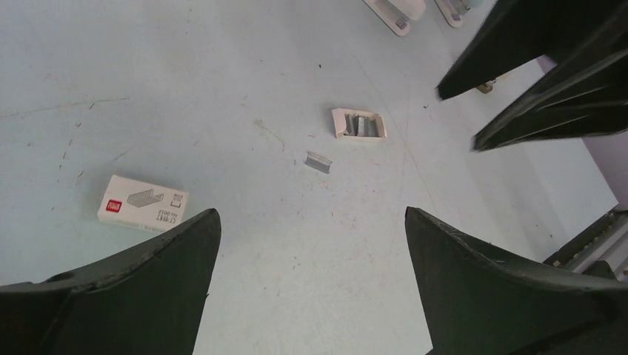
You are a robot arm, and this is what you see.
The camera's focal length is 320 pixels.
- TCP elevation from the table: 13.9 centimetres
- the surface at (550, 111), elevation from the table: 18.8 centimetres
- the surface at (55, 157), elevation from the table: 0.0 centimetres
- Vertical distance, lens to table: 27.2 centimetres
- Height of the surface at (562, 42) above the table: 19.3 centimetres
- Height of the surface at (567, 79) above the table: 20.6 centimetres
